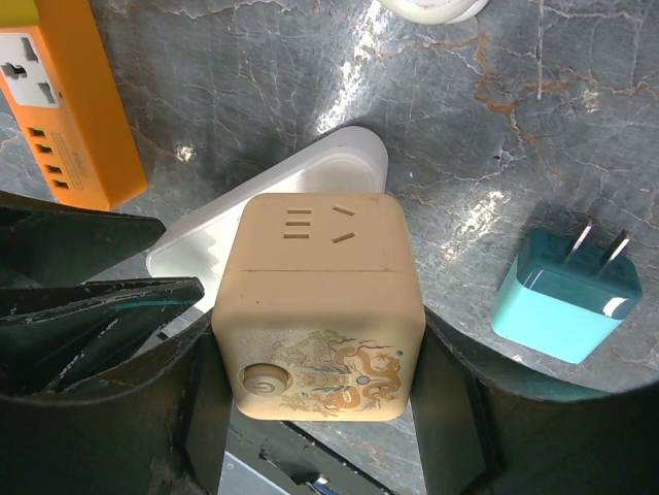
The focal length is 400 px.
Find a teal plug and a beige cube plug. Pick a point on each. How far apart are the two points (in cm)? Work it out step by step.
Teal plug: pixel (561, 298), depth: about 15.4 cm
Beige cube plug: pixel (318, 298), depth: about 10.3 cm
Difference across the image: about 9.3 cm
Depth difference = 15.4 - 10.3 = 5.1 cm
Straight-line distance = sqrt(difference across the image^2 + depth difference^2) = sqrt(9.3^2 + 5.1^2) = 10.6 cm
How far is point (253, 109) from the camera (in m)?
0.19
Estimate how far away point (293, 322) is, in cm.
10.1
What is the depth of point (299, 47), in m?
0.17
